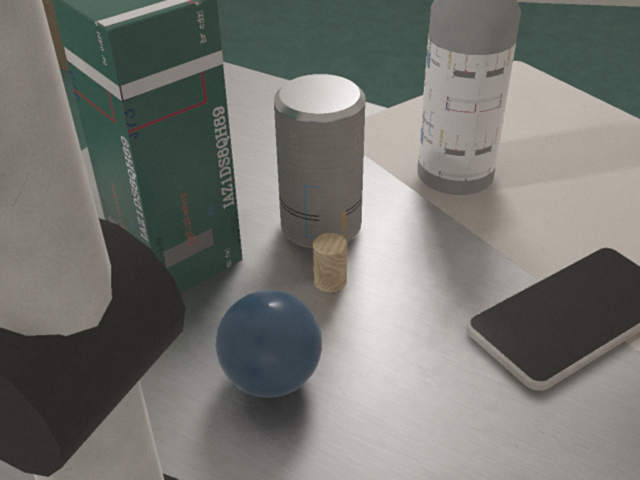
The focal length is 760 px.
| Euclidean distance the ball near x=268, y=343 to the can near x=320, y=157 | 156 millimeters |
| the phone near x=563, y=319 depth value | 523 millimeters |
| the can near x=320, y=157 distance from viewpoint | 538 millimeters |
